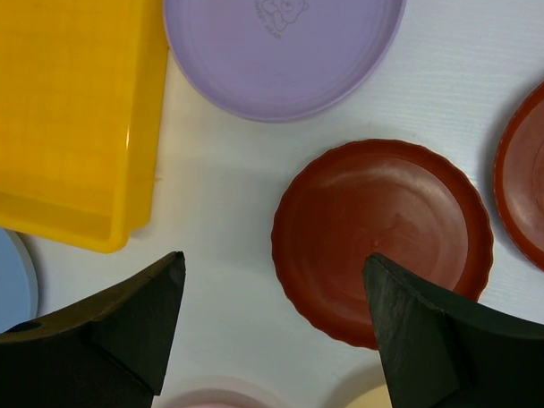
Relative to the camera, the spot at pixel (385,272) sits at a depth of 11.9 cm.
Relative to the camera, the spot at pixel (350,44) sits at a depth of 29.0 cm.
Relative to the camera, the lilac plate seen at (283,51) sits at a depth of 30.5 cm.
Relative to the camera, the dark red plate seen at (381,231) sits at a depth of 29.5 cm.
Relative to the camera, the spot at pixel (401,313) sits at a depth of 10.4 cm.
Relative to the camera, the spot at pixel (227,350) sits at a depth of 34.4 cm.
